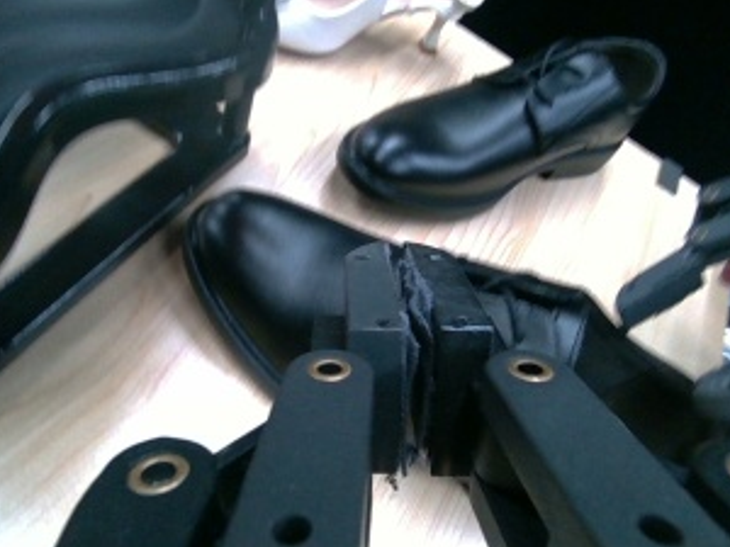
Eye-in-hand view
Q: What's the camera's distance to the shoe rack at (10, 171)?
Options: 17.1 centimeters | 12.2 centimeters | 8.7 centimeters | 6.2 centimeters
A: 17.1 centimeters
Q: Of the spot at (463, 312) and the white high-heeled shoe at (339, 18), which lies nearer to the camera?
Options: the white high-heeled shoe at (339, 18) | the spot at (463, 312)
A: the spot at (463, 312)
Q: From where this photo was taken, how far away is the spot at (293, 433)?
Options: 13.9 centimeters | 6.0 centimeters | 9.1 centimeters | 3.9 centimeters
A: 6.0 centimeters
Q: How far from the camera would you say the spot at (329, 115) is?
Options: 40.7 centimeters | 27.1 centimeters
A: 40.7 centimeters
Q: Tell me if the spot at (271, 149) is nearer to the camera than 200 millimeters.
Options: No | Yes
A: No
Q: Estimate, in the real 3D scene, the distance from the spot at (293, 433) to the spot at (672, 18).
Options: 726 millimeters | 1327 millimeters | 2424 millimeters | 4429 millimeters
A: 1327 millimeters
